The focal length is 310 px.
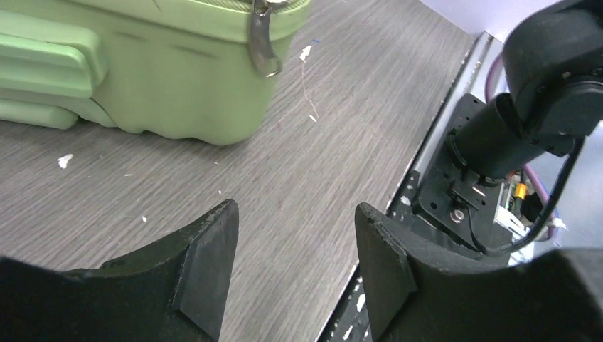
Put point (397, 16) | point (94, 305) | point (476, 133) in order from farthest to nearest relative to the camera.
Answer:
point (397, 16) → point (476, 133) → point (94, 305)

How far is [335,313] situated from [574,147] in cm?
21.0

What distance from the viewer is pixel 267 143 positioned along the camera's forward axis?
246mm

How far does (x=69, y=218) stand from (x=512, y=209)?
359mm

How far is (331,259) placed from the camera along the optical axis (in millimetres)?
212

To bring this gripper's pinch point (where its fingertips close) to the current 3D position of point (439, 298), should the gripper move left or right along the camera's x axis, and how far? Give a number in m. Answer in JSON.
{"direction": "right", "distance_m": 0.030}

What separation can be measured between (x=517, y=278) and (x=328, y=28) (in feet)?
1.201

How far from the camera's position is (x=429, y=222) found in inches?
9.97

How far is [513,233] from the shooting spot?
277 mm

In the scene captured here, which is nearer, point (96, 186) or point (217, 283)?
point (217, 283)

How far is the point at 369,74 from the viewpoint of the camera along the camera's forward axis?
0.337 m

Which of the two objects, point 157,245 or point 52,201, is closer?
point 157,245

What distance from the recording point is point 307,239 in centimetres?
21.4

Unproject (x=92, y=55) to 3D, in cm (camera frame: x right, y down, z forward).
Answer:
(-8.9, -5.0, 12.9)

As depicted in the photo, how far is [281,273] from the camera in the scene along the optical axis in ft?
0.643

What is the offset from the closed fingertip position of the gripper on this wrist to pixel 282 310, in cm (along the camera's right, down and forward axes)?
(-0.9, 6.5, 3.5)

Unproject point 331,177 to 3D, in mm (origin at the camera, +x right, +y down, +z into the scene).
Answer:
(24, 3, 248)

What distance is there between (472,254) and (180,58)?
0.250 m

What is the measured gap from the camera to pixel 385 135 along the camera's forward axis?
29.4cm

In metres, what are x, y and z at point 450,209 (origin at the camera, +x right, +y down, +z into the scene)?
(0.127, 0.031, 0.260)

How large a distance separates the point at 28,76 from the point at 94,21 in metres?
0.036

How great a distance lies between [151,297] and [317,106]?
0.243 metres

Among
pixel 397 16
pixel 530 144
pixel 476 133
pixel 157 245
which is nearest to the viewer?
pixel 157 245

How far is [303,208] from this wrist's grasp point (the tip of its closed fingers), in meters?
0.077

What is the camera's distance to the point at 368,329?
194 mm

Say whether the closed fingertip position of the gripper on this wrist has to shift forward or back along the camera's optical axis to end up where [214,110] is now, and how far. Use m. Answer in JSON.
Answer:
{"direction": "forward", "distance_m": 0.024}

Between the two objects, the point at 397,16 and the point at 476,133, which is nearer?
the point at 476,133
